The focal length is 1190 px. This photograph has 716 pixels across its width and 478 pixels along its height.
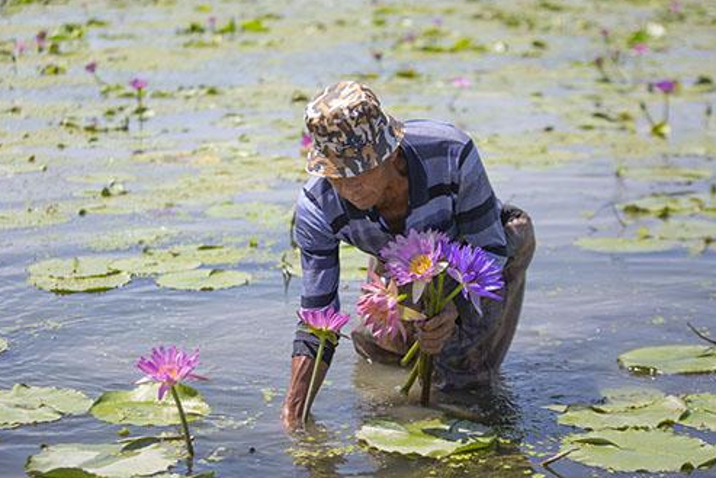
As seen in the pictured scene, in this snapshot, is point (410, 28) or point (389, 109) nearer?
point (389, 109)

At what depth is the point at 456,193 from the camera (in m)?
3.35

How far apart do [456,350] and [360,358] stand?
0.48 metres

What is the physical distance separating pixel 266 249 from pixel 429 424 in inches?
78.6

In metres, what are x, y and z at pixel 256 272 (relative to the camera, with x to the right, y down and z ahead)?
(-0.42, 0.14, 4.89)

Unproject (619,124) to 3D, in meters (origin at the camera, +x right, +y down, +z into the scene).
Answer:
(1.72, -0.75, 7.80)

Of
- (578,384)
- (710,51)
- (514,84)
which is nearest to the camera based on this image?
(578,384)

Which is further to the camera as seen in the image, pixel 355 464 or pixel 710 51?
pixel 710 51

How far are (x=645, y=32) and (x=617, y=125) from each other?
3950mm

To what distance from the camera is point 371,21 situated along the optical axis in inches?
507

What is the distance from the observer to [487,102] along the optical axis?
8.55 metres

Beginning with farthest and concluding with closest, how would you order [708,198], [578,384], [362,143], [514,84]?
[514,84]
[708,198]
[578,384]
[362,143]

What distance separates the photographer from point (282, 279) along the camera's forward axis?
480 centimetres

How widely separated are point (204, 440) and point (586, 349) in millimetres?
1484

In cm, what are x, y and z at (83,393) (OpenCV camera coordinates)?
(-84, 47, 363)

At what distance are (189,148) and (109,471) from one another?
4.08 m

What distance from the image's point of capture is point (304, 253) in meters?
3.36

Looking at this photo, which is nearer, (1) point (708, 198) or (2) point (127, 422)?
(2) point (127, 422)

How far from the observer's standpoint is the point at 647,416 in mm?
3365

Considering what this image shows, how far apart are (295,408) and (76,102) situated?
524cm

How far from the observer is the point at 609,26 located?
497 inches

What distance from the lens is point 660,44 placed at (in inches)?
447

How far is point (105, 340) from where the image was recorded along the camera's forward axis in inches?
162
